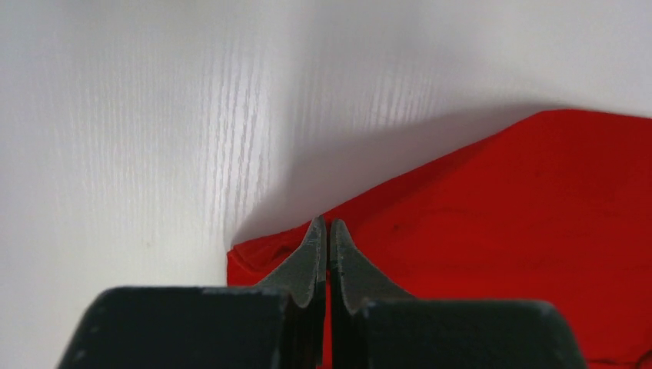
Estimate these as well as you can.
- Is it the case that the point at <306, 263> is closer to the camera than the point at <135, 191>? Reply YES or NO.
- YES
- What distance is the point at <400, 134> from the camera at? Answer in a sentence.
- Relative to the camera, the point at <400, 134> sits at a depth of 20.9 centimeters.
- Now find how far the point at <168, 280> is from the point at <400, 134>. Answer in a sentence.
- Going straight from the point at <400, 134> to the point at <168, 280> covers 18.6 centimeters.
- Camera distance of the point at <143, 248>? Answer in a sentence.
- The z-distance from the camera to the point at <143, 248> is 21.9 centimeters.
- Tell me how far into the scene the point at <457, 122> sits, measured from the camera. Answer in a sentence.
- The image puts the point at <457, 122> at a depth of 21.0 centimeters.
